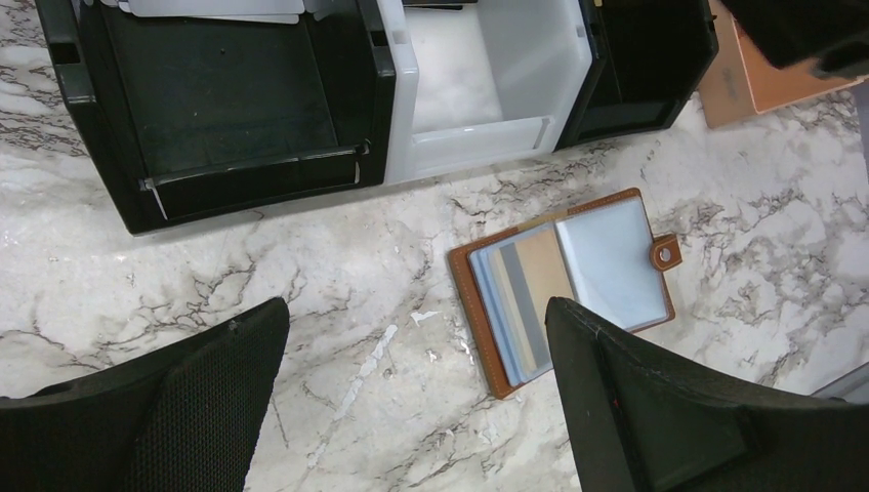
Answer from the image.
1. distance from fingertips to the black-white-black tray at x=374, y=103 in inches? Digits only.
4.0
